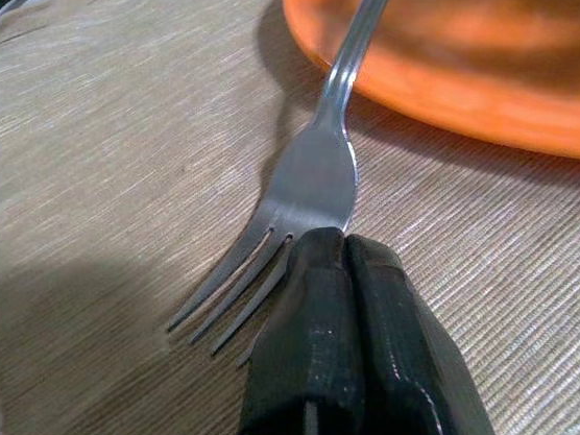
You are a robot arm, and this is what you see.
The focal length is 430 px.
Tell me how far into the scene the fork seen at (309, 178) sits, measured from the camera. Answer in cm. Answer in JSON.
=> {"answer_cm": 11.8}
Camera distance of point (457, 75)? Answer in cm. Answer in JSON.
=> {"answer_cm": 13.2}
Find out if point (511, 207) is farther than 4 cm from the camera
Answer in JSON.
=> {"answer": true}
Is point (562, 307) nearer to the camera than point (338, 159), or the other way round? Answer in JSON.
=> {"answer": "point (562, 307)"}
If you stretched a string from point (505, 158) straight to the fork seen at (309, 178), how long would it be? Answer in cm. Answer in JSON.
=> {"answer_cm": 5.7}
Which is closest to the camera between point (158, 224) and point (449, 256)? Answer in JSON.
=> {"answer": "point (449, 256)"}
